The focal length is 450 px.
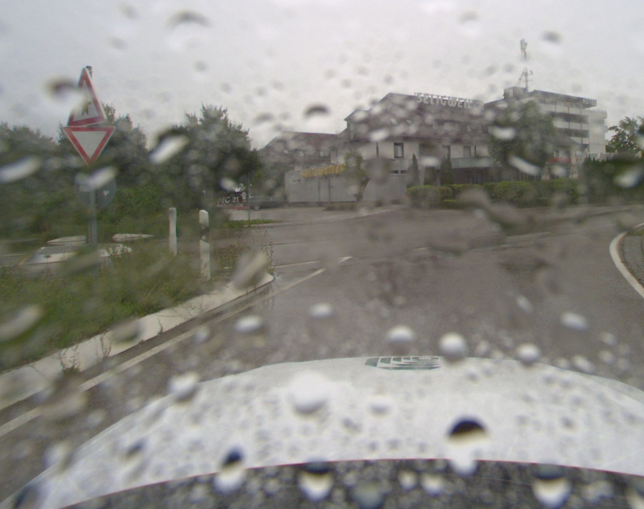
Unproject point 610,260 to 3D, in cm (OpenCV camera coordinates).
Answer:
(519, 16, 742)

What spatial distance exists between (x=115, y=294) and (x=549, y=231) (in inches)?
428

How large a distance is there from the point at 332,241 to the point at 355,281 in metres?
5.83

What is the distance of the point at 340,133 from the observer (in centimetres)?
5108

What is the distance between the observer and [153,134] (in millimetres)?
6345

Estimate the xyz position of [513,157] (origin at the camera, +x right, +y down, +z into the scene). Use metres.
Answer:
(13.95, -6.82, 30.21)

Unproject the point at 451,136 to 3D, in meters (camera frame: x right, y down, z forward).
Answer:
(14.16, -12.58, 46.11)

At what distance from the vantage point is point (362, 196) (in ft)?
108

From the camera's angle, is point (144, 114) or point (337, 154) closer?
point (144, 114)

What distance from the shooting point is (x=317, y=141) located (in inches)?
3070

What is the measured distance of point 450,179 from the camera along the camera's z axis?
1459 inches

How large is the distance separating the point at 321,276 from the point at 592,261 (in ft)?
16.1

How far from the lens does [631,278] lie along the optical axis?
616cm

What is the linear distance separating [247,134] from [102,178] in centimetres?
771

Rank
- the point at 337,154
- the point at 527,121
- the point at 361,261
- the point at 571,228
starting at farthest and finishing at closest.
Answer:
the point at 337,154, the point at 527,121, the point at 571,228, the point at 361,261

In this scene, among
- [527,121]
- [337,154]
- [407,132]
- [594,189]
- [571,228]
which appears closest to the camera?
[571,228]

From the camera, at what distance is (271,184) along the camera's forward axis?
6060cm

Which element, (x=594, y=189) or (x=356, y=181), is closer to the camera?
(x=594, y=189)

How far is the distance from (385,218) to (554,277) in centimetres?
1655

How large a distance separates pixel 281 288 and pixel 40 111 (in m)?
3.89

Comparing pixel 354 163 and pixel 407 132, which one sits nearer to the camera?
pixel 354 163

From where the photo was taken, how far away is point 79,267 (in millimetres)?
12166

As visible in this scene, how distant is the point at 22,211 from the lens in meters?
24.0
